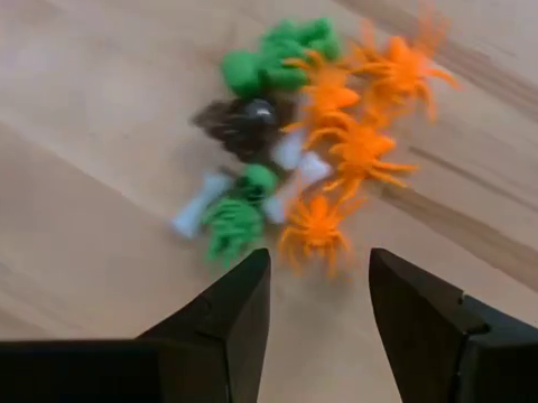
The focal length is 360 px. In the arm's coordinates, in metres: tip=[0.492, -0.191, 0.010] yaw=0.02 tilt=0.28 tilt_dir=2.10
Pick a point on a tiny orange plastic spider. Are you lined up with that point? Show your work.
Tiny orange plastic spider: pixel (314, 227)
Spot straight below the gripper: (326, 255)
Offset right in the image ≈ -0.004 m
Offset up in the image ≈ 0.010 m
Image right, in the arm's axes = (cos(yaw), sin(yaw)) = (cos(0.02), sin(0.02)) = (1.000, 0.020)
Image up, in the arm's axes = (-sin(yaw), cos(yaw)) = (-0.020, 1.000)
Move = offset right · image right + offset up · image up = -0.004 · (1.000, 0.020) + 0.010 · (-0.020, 1.000) = (-0.004, 0.010) m
Goal = tip + move = (0.492, -0.191) + (-0.004, 0.010) = (0.488, -0.181) m
Length of the move = √((-0.004)² + 0.010²) = 0.011 m
Lined up (within 0.02 m)? 0.011 < 0.02, so yes
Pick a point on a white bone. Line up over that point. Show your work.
White bone: pixel (218, 184)
Spot straight below the gripper: (326, 255)
Offset right in the image ≈ -0.035 m
Offset up in the image ≈ 0.024 m
Image right, in the arm's axes = (cos(yaw), sin(yaw)) = (cos(0.02), sin(0.02)) = (1.000, 0.020)
Image up, in the arm's axes = (-sin(yaw), cos(yaw)) = (-0.020, 1.000)
Move = offset right · image right + offset up · image up = -0.035 · (1.000, 0.020) + 0.024 · (-0.020, 1.000) = (-0.035, 0.023) m
Goal = tip + move = (0.492, -0.191) + (-0.035, 0.023) = (0.457, -0.168) m
Length of the move = √((-0.035)² + 0.023²) = 0.042 m
Already lined up (within 0.02 m)? 0.042 ≥ 0.02, so no
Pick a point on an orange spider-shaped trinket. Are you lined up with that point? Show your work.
Orange spider-shaped trinket: pixel (401, 67)
Spot straight below the gripper: (326, 255)
Offset right in the image ≈ 0.021 m
Offset up in the image ≈ 0.058 m
Image right, in the arm's axes = (cos(yaw), sin(yaw)) = (cos(0.02), sin(0.02)) = (1.000, 0.020)
Image up, in the arm's axes = (-sin(yaw), cos(yaw)) = (-0.020, 1.000)
Move = offset right · image right + offset up · image up = 0.021 · (1.000, 0.020) + 0.058 · (-0.020, 1.000) = (0.020, 0.058) m
Goal = tip + move = (0.492, -0.191) + (0.020, 0.058) = (0.512, -0.133) m
Length of the move = √(0.020² + 0.058²) = 0.061 m
Lined up (within 0.02 m)? 0.061 ≥ 0.02, so no
